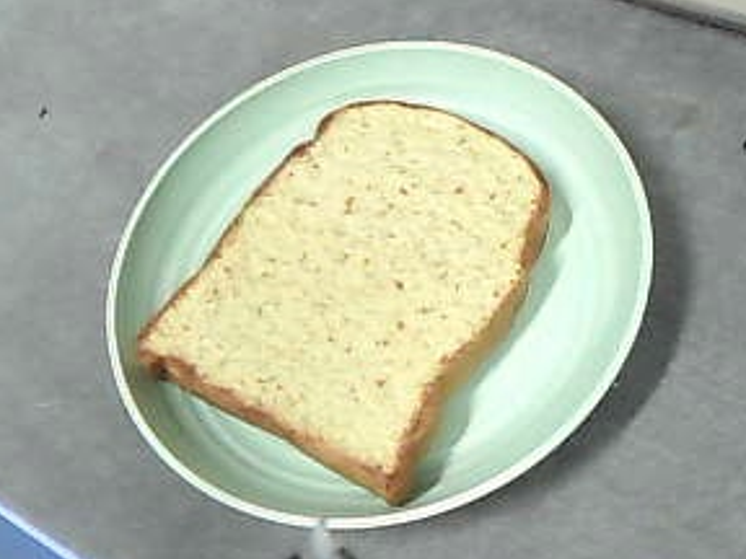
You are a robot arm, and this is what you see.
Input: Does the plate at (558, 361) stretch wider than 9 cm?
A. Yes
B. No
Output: A. Yes
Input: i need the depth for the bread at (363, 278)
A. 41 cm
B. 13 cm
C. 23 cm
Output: A. 41 cm
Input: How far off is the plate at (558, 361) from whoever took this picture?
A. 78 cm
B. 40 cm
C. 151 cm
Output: B. 40 cm
